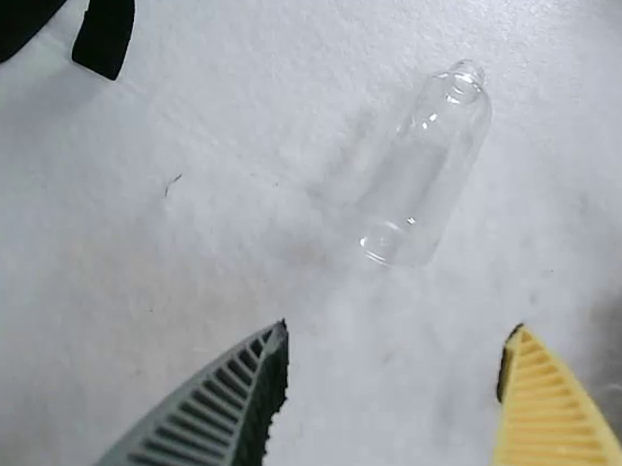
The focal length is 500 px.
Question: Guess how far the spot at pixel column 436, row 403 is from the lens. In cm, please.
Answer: 20

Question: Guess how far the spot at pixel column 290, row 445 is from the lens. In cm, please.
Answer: 19

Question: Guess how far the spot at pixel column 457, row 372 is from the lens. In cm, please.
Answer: 21

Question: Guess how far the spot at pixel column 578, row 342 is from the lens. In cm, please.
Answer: 22

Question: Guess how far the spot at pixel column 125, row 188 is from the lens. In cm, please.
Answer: 23

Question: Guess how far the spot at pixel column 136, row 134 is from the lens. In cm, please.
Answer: 24

